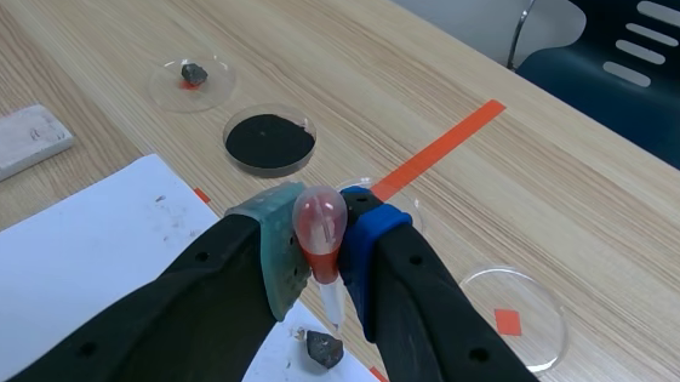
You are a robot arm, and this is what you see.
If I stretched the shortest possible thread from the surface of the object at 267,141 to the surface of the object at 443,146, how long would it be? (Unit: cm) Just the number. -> 6
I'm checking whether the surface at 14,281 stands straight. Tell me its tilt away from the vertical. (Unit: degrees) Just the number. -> 90
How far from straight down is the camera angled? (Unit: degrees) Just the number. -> 38
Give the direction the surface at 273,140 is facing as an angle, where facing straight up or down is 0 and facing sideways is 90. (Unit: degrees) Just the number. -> 5
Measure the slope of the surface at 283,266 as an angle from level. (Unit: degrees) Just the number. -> 77
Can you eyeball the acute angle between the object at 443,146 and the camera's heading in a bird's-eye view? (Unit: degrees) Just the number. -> 43
